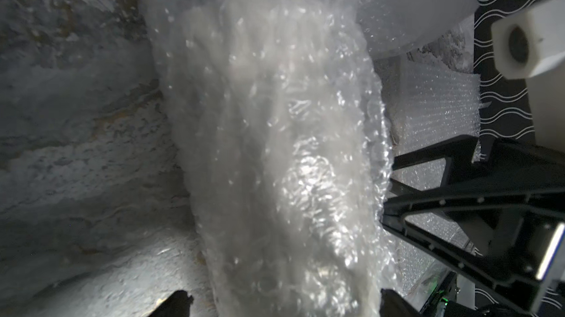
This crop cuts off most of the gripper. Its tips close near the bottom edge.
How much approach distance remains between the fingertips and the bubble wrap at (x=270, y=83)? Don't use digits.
eighteen millimetres
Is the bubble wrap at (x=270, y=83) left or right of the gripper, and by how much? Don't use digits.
left by six millimetres
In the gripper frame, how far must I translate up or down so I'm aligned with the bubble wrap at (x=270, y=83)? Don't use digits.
up by eighty-two millimetres
